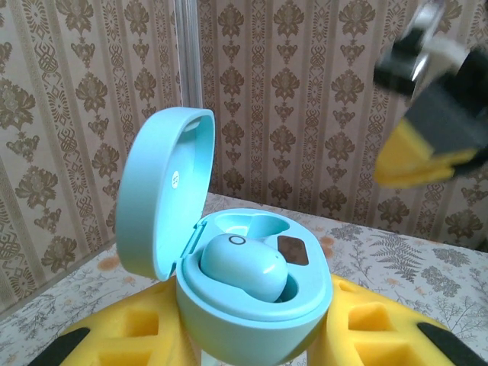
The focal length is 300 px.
- Starting at the unseated earbud at (238, 261) in the picture, which horizontal direction leads away from the lid at (155, 209), right or left?
a: right
b: left
- a
- Which of the two gets the larger horizontal pixel coordinate, the unseated earbud at (238, 261) or the lid at (155, 209)?
a: the unseated earbud
b: the lid
- a
